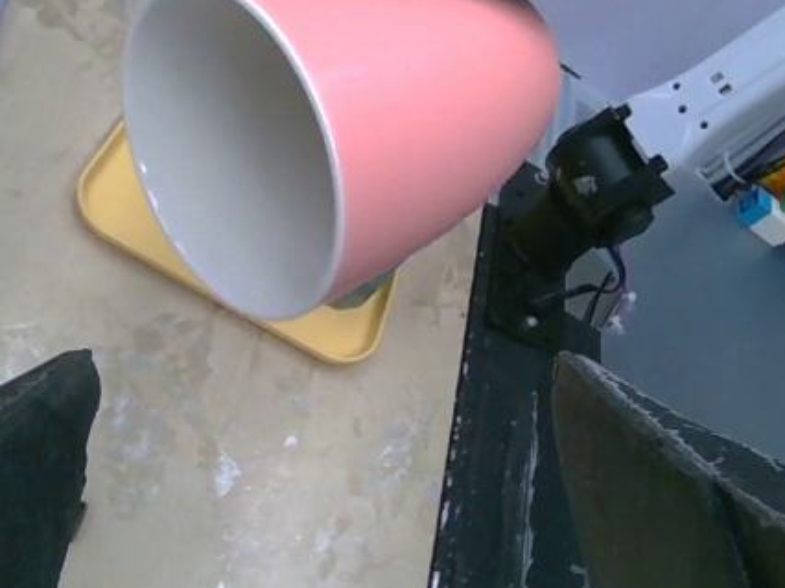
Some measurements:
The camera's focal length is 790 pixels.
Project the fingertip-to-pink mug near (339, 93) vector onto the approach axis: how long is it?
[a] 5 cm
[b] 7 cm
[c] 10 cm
[a] 5 cm
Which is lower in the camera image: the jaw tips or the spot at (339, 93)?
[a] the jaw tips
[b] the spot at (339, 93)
[a] the jaw tips
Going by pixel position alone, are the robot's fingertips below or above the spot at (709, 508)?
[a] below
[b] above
[b] above
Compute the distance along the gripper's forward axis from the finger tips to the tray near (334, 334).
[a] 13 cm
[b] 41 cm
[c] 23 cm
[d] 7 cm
[c] 23 cm
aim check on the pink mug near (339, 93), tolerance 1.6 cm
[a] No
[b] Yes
[a] No
